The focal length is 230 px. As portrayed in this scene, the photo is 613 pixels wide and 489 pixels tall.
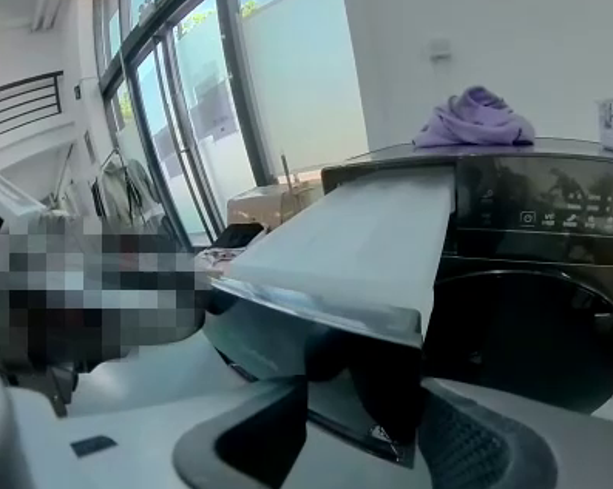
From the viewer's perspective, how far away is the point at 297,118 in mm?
1461

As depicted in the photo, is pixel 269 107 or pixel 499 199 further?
pixel 269 107

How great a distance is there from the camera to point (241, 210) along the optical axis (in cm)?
144.4

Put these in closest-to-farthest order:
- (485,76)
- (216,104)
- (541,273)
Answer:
(541,273)
(485,76)
(216,104)

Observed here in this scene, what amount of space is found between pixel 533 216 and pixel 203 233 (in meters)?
2.793

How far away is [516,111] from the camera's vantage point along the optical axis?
62.5 centimetres

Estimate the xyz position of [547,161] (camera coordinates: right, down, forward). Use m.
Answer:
(0.246, -0.099, 0.158)

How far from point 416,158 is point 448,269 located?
0.494 feet

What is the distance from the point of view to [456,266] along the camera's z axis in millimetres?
257

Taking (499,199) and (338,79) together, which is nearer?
(499,199)

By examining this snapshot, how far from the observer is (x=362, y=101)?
0.950 meters

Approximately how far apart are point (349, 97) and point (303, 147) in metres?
0.444

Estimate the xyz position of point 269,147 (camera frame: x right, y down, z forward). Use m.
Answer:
(-0.284, -0.703, 1.684)

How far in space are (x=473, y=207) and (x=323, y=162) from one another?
53.83 inches

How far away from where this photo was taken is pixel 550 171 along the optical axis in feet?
0.520

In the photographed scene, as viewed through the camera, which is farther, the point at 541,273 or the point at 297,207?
the point at 297,207

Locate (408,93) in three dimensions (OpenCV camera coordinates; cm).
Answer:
(39.8, -66.1, 84.3)

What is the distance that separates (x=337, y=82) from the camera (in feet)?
4.002

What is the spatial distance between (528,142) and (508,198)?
0.182m

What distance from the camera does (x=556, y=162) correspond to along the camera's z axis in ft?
0.496

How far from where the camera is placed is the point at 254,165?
178.4 cm

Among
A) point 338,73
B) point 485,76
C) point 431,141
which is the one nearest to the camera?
point 431,141

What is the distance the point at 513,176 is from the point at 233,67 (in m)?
1.941
